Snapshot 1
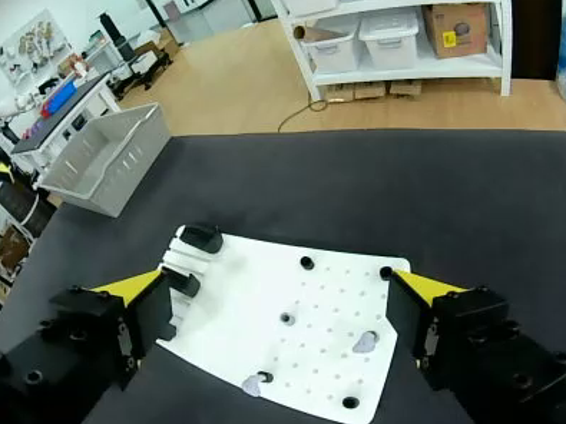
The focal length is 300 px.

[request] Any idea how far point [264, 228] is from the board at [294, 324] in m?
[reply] 0.128
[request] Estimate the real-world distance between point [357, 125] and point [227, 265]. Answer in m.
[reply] 1.374
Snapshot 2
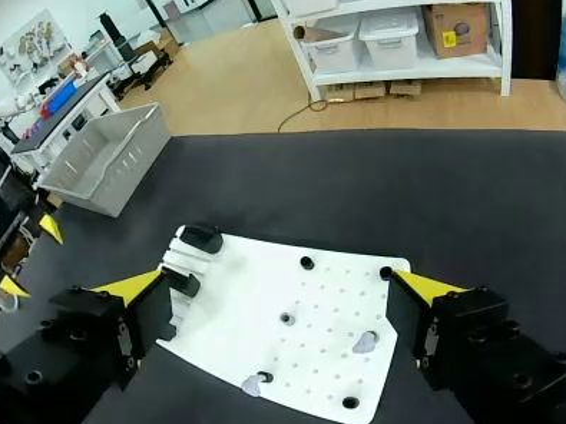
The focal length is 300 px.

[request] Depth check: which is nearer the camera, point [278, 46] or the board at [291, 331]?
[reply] board at [291, 331]
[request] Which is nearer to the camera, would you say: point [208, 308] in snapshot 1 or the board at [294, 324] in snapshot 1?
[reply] board at [294, 324] in snapshot 1
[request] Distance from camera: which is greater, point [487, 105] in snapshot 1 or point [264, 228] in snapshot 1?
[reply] point [487, 105] in snapshot 1
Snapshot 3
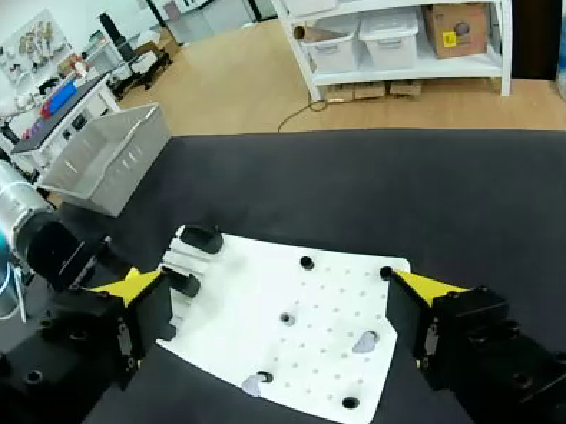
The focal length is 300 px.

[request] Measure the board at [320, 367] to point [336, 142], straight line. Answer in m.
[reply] 0.283
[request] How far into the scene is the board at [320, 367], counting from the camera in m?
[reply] 0.240
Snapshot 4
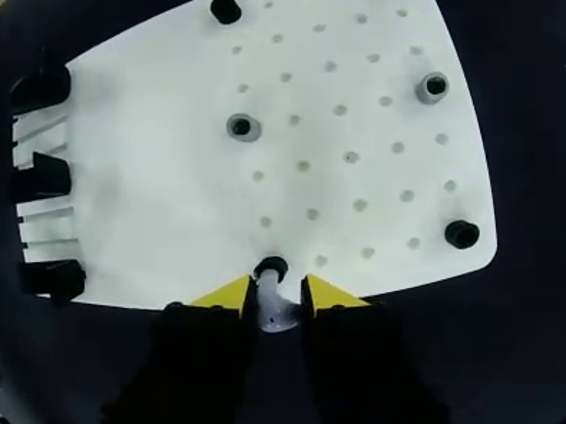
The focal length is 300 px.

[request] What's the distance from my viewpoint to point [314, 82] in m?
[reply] 0.119
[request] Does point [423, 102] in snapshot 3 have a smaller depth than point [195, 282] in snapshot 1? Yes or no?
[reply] no
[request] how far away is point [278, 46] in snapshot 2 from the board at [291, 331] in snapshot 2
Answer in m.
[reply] 2.769
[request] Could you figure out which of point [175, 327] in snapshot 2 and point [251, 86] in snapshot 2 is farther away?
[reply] point [251, 86] in snapshot 2
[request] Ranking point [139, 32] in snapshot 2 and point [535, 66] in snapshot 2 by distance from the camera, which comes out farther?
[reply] point [139, 32] in snapshot 2
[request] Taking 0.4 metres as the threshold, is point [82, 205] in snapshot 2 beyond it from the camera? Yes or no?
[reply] yes
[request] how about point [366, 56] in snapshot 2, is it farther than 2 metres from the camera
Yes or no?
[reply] no
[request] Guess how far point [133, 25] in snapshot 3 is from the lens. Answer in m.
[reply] 3.751
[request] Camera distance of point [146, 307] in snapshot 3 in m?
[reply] 0.091
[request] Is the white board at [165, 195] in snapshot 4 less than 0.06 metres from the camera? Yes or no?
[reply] no
